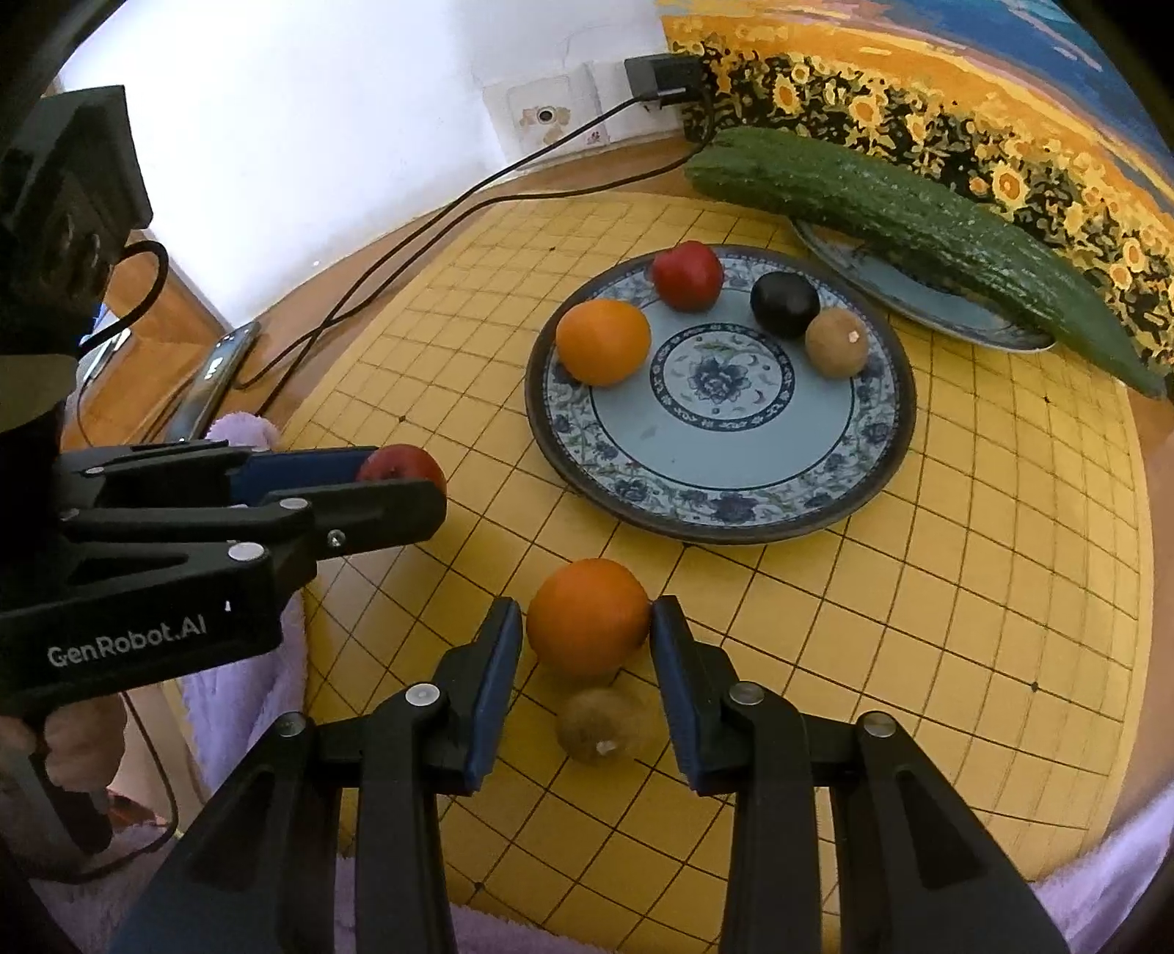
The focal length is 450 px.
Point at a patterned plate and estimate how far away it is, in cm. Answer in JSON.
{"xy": [723, 442], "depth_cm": 15.0}
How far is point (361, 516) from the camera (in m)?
0.10
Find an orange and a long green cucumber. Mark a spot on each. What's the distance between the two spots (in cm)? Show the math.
Orange: pixel (605, 336), depth ≈ 15.0 cm
Long green cucumber: pixel (825, 183), depth ≈ 14.6 cm
Difference across the image ≈ 13.1 cm
Depth difference = 15.0 − 14.6 = 0.4 cm
Total distance = √(difference across the image² + depth difference²) = √(13.1² + 0.4²) = 13.1 cm
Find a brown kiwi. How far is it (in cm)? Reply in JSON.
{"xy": [837, 336], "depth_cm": 13.4}
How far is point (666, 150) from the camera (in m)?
0.30
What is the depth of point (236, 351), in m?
0.29
